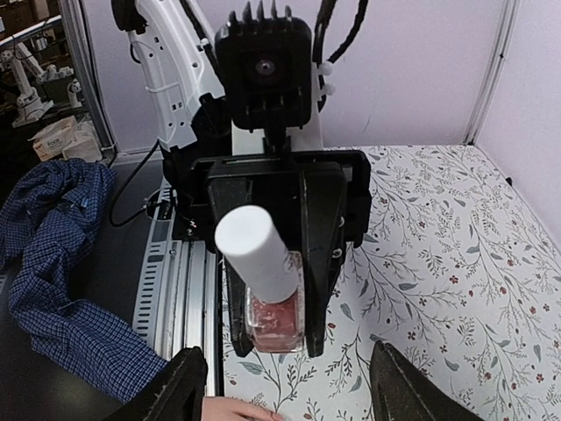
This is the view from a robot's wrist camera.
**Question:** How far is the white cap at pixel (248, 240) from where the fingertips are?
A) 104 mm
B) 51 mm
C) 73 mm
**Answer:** B

